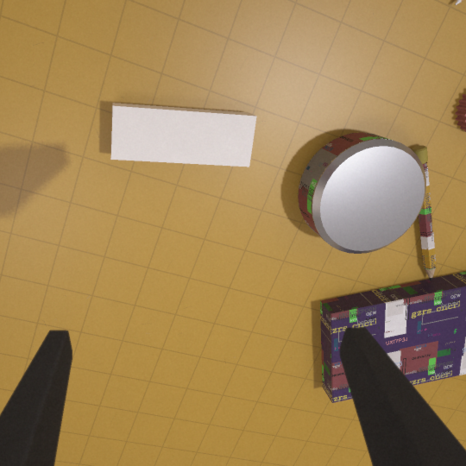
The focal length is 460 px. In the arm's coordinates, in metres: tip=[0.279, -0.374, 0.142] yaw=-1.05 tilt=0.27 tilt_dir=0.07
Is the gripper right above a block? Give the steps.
Block: pixel (181, 135)
Going straight down, the gripper lands at: (151, 169)
Error right in the image ≈ 0.019 m
Error up in the image ≈ 0.027 m
Image right, in the arm's axes = (cos(yaw), sin(yaw)) = (cos(-1.05), sin(-1.05)) = (0.498, -0.867)
Image up, in the arm's axes = (-sin(yaw), cos(yaw)) = (0.867, 0.498)
Move = error right × image right + error up × image up = 0.019 × (0.498, -0.867) + 0.027 × (0.867, 0.498) = (0.033, -0.003) m
Target = tip + move = (0.279, -0.374) + (0.033, -0.003) = (0.312, -0.377) m
Length of the move = √(0.033² + (-0.003)²) = 0.033 m
Lined up (within 0.02 m)? 0.033 ≥ 0.02, so no
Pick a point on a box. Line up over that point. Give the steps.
Box: pixel (412, 328)
Going straight down, the gripper lands at: (151, 169)
Error right in the image ≈ 0.216 m
Error up in the image ≈ -0.138 m
Image right, in the arm's axes = (cos(yaw), sin(yaw)) = (cos(-1.05), sin(-1.05)) = (0.498, -0.867)
Image up, in the arm's axes = (-sin(yaw), cos(yaw)) = (0.867, 0.498)
Move = error right × image right + error up × image up = 0.216 × (0.498, -0.867) + (-0.138) × (0.867, 0.498) = (-0.012, -0.256) m
Target = tip + move = (0.279, -0.374) + (-0.012, -0.256) = (0.267, -0.630) m
Length of the move = √((-0.012)² + (-0.256)²) = 0.256 m
Lined up before moving (within 0.02 m)? 0.256 ≥ 0.02, so no
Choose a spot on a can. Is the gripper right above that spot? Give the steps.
Can: pixel (362, 192)
Going straight down, the gripper lands at: (151, 169)
Error right in the image ≈ 0.143 m
Error up in the image ≈ -0.012 m
Image right, in the arm's axes = (cos(yaw), sin(yaw)) = (cos(-1.05), sin(-1.05)) = (0.498, -0.867)
Image up, in the arm's axes = (-sin(yaw), cos(yaw)) = (0.867, 0.498)
Move = error right × image right + error up × image up = 0.143 × (0.498, -0.867) + (-0.012) × (0.867, 0.498) = (0.061, -0.130) m
Target = tip + move = (0.279, -0.374) + (0.061, -0.130) = (0.340, -0.504) m
Length of the move = √(0.061² + (-0.130)²) = 0.144 m
Lined up (within 0.02 m)? 0.144 ≥ 0.02, so no
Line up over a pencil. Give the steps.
Pencil: pixel (426, 219)
Going straight down, the gripper lands at: (151, 169)
Error right in the image ≈ 0.216 m
Error up in the image ≈ -0.045 m
Image right, in the arm's axes = (cos(yaw), sin(yaw)) = (cos(-1.05), sin(-1.05)) = (0.498, -0.867)
Image up, in the arm's axes = (-sin(yaw), cos(yaw)) = (0.867, 0.498)
Move = error right × image right + error up × image up = 0.216 × (0.498, -0.867) + (-0.045) × (0.867, 0.498) = (0.069, -0.210) m
Target = tip + move = (0.279, -0.374) + (0.069, -0.210) = (0.348, -0.584) m
Length of the move = √(0.069² + (-0.210)²) = 0.221 m
Lined up before moving (within 0.02 m)? 0.221 ≥ 0.02, so no
